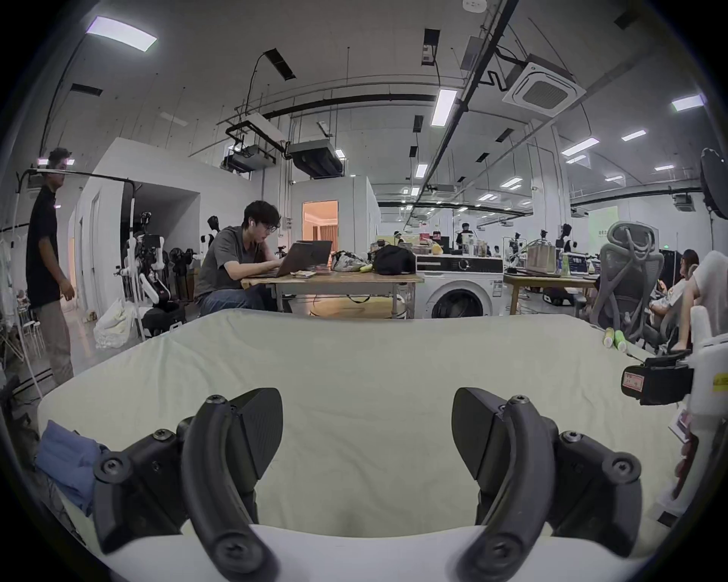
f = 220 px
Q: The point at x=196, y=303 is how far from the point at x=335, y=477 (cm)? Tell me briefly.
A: It comes to 143 cm.
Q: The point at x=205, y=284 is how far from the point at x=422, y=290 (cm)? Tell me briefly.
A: It comes to 138 cm.
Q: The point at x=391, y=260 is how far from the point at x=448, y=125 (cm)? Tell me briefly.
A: It comes to 466 cm.
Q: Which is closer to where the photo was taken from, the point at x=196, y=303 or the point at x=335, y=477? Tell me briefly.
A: Going with the point at x=335, y=477.
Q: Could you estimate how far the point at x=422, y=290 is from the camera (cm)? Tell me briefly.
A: Looks like 126 cm.
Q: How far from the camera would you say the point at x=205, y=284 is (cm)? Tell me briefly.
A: It's about 115 cm away.
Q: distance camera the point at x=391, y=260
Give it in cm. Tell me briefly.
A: Close to 120 cm.
